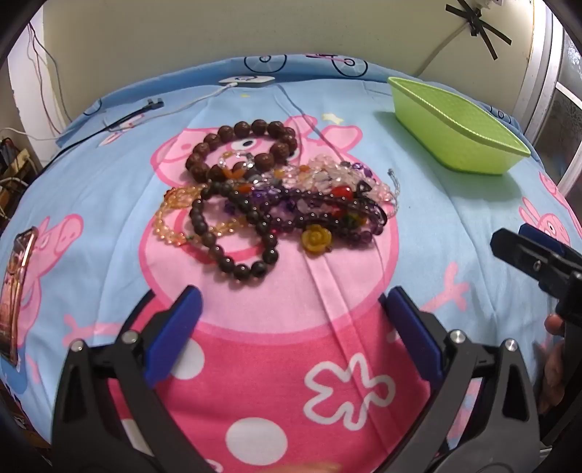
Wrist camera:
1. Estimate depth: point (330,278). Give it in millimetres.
116
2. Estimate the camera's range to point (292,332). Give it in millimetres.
99
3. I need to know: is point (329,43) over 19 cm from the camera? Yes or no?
Yes
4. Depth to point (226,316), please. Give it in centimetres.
10
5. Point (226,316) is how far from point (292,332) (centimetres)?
3
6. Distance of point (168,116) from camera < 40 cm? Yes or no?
Yes
